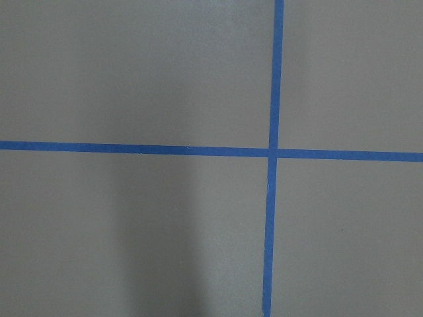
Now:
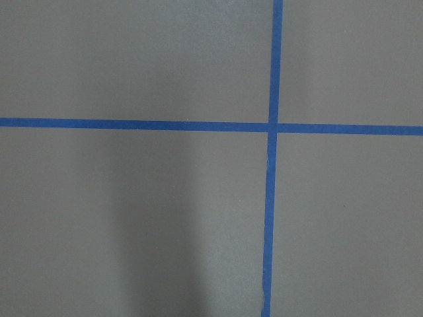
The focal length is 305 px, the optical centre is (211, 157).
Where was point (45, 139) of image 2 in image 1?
[51, 162]
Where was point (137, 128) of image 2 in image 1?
[141, 152]
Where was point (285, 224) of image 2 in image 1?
[284, 247]
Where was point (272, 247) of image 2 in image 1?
[272, 269]
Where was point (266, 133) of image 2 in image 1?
[267, 158]
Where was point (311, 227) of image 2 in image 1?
[310, 250]
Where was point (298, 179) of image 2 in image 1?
[297, 203]
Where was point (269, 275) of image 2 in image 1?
[268, 296]
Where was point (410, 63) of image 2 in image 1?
[406, 91]
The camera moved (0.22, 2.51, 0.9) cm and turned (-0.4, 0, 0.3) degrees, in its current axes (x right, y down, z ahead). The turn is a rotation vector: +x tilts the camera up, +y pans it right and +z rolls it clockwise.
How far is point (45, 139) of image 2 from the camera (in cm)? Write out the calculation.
In image 1: (51, 162)
Lens distortion: small
With the camera's turn undone = (51, 162) rotated by (0.4, 0, -0.3) degrees = (51, 161)
Parallax in y = 161 - 139 = 22 px
Pixels from centre = 161 - 157 = 4 px
Depth = (focal length × move down - pixels from centre × move ahead) / parallax = (305 × 2.51 - 4 × 0.9) / 22 = (765.55 - 3.6) / 22 = 761.95 / 22 = 34.6 cm
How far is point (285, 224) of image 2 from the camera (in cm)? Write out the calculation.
In image 1: (284, 247)
Lens distortion: small
With the camera's turn undone = (284, 247) rotated by (0.4, 0, -0.3) degrees = (284, 244)
Parallax in y = 244 - 224 = 20 px
Pixels from centre = 244 - 157 = 87 px
Depth = (focal length × move down - pixels from centre × move ahead) / parallax = (305 × 2.51 - 87 × 0.9) / 20 = (765.55 - 78.3) / 20 = 687.25 / 20 = 34.4 cm
